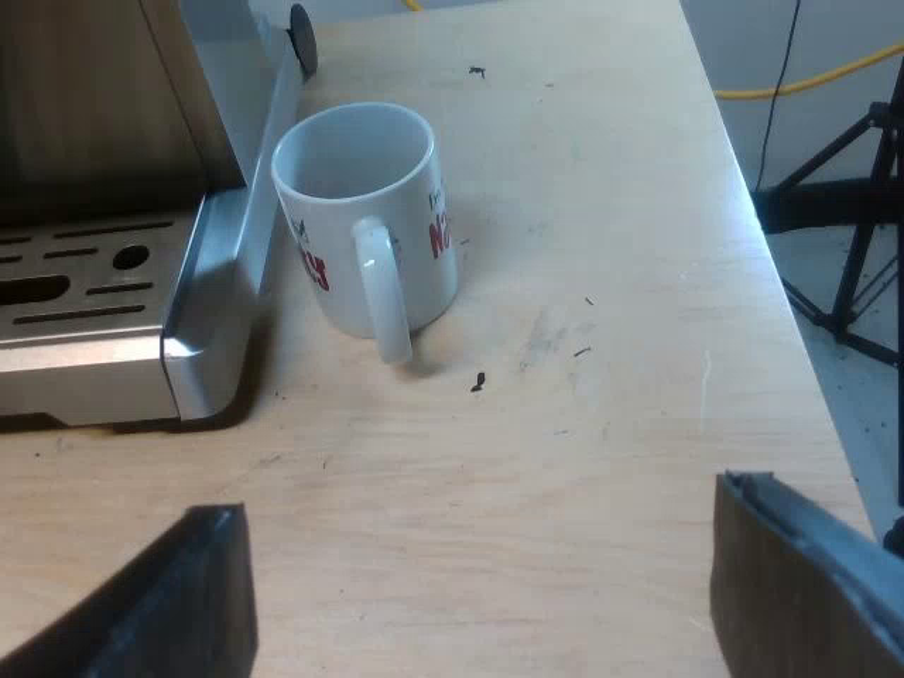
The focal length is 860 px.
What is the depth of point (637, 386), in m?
0.426
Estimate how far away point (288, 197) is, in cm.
40.7
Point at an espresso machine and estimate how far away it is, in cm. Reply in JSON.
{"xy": [212, 326], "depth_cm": 41.4}
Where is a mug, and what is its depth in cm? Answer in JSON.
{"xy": [360, 211], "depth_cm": 40.0}
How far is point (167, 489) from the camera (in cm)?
41.7
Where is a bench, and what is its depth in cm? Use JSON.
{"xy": [564, 466], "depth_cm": 39.9}
